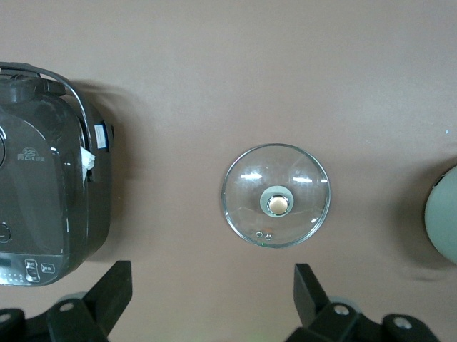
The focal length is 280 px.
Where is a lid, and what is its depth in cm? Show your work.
Position in the image: (276, 185)
Edge pixels: (222, 195), (330, 195)
Size in the image = 330 - 222 = 108 px
Actual size ~ 23.8 cm
Depth = focal length * actual size / size in the image = 280 * 23.8 / 108 = 61.7 cm
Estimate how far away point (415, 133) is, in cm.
58.0
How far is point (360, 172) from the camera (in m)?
0.600
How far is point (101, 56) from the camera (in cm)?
58.2
